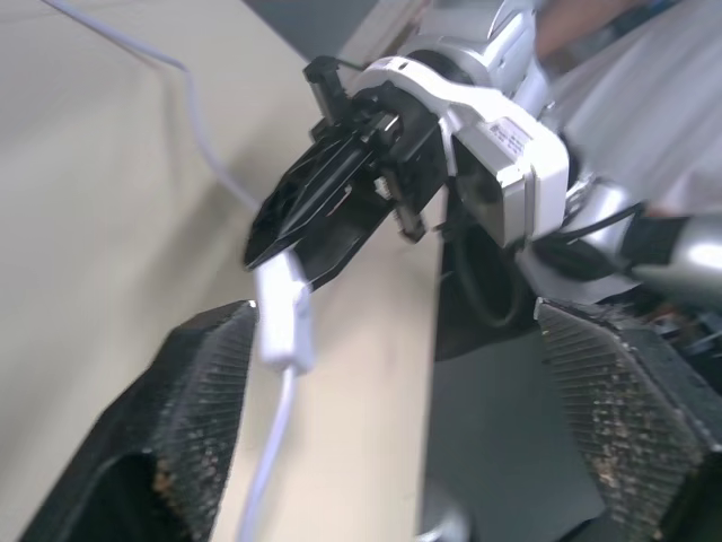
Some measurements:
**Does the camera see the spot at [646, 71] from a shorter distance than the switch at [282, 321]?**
No.

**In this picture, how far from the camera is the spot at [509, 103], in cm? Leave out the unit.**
18.0

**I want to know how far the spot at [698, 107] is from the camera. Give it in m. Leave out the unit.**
0.629

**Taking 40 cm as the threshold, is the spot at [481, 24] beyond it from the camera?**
No.

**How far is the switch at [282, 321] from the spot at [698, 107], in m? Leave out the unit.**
0.742

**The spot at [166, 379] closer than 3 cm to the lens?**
No.

